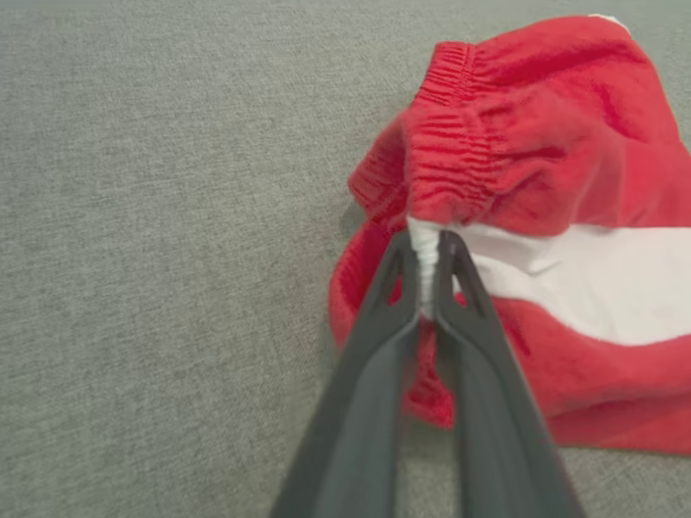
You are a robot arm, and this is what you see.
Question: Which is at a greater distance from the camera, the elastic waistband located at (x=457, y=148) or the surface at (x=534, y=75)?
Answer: surface at (x=534, y=75)

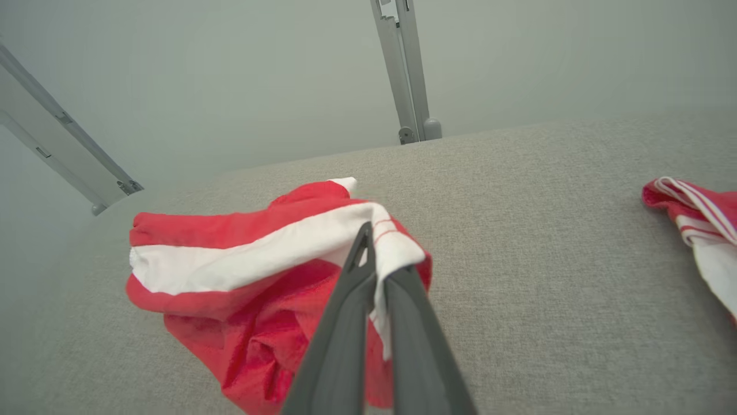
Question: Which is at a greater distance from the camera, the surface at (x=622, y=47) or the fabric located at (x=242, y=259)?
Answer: surface at (x=622, y=47)

